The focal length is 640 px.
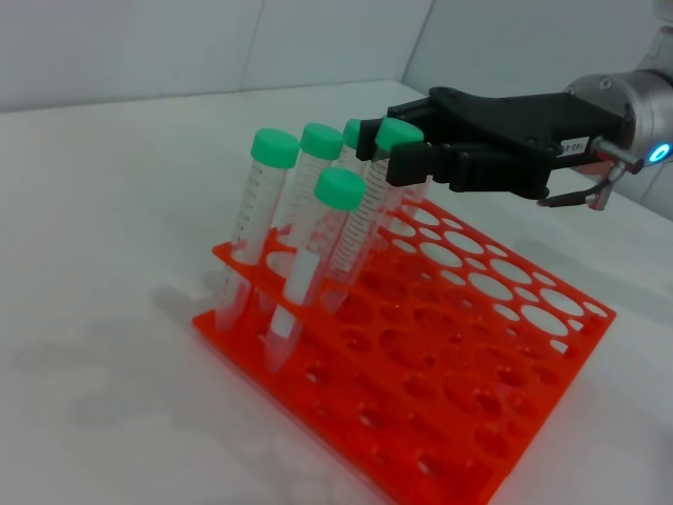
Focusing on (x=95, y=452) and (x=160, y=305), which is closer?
(x=95, y=452)

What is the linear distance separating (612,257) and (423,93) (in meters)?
0.456

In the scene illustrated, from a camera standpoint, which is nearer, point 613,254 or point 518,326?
point 518,326

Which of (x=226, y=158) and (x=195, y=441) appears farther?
(x=226, y=158)

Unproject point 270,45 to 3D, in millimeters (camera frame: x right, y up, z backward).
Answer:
(-64, 230, -705)

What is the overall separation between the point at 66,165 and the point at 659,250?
2.108 ft

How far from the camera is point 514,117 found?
1.070 feet

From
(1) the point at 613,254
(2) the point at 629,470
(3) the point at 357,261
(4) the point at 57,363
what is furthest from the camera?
(1) the point at 613,254

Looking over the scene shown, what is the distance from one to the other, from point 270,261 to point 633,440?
259 mm

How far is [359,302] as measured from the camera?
33.2cm

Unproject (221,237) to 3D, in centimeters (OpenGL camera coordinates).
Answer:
(-7.4, 1.3, -44.0)

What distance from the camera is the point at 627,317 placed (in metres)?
0.559

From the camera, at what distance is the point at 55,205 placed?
0.403m

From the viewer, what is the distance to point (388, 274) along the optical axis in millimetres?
363

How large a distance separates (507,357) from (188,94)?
43.6 centimetres

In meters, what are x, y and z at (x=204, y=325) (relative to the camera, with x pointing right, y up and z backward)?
(-0.066, -0.037, -0.342)

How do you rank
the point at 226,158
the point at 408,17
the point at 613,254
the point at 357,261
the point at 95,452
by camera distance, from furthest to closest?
the point at 408,17, the point at 613,254, the point at 226,158, the point at 357,261, the point at 95,452

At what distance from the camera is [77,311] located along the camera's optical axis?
1.086 feet

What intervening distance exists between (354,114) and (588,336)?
0.476m

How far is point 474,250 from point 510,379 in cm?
12.9

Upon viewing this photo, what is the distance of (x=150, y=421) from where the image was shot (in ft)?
0.947

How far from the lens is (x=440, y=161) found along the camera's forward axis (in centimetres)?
29.6

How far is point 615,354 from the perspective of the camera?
19.44 inches
